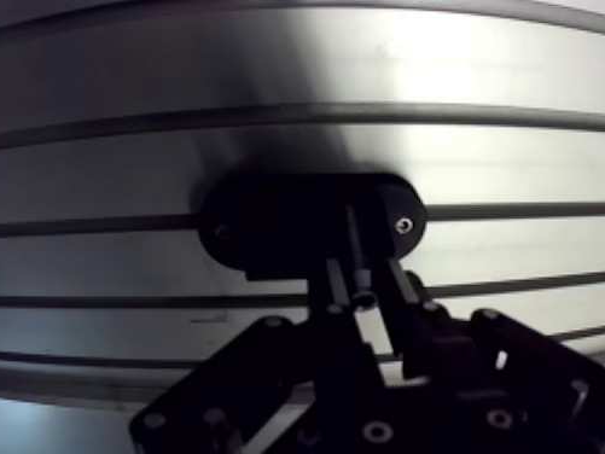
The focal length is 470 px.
For the spot at [112, 383] versus the black oval holder at [278, 223], the deeper object is the spot at [112, 383].
Depth-wise, of the spot at [550, 257] and the spot at [390, 158], the nearer is the spot at [390, 158].
In camera coordinates, the thin dark bolt at [359, 248] has a depth of 186 mm.
Between the spot at [352, 164] and the spot at [102, 356], the one lying at greater depth is the spot at [102, 356].
The spot at [168, 306] is at a depth of 243 mm.
In the real scene, the spot at [24, 70] and the black oval holder at [278, 223] are separated by 134 mm, point to point.
In this image, the depth of the spot at [24, 70] is roughly 168 mm.
